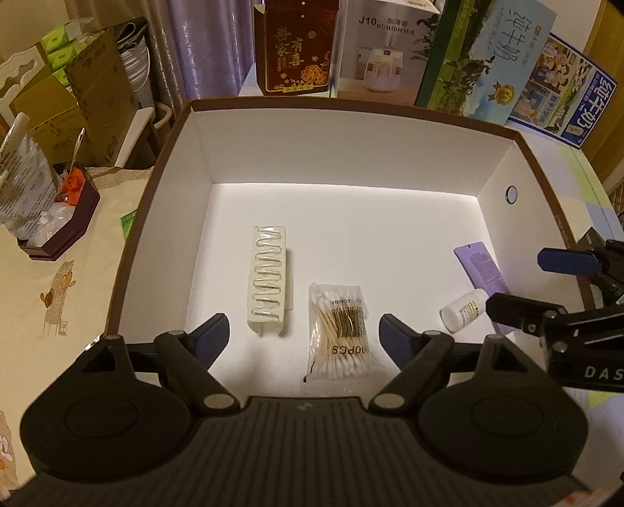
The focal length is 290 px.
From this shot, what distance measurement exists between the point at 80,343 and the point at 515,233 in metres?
0.77

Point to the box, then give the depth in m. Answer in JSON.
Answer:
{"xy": [188, 169], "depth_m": 0.243}

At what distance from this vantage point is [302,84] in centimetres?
40.8

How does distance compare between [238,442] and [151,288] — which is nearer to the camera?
[238,442]

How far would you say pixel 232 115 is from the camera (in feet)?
0.79

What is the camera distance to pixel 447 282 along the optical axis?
0.28 metres

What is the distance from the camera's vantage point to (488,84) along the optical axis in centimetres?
36.1

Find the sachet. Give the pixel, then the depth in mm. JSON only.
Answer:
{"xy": [481, 268], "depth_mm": 271}

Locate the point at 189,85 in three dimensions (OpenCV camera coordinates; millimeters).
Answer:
(-599, -833, 1250)

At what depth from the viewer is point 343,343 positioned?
22.3 cm

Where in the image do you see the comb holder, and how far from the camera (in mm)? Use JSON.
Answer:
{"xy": [268, 284], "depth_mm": 221}

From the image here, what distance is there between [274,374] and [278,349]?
0.02 metres

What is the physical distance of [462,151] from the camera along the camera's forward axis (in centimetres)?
26.8

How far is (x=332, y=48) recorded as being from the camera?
364 millimetres

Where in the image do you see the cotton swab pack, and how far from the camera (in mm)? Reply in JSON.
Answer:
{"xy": [338, 332], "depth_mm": 226}

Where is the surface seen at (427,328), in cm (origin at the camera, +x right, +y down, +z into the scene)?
(11.6, 7.7, 25.3)

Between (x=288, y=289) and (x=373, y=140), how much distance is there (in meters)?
0.17

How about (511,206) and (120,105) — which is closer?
(511,206)

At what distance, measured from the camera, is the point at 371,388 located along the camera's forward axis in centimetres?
21.7

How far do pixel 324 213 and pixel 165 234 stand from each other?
0.552 feet

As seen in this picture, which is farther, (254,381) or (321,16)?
(321,16)

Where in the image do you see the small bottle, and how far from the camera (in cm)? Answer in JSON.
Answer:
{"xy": [463, 309], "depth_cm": 23.7}
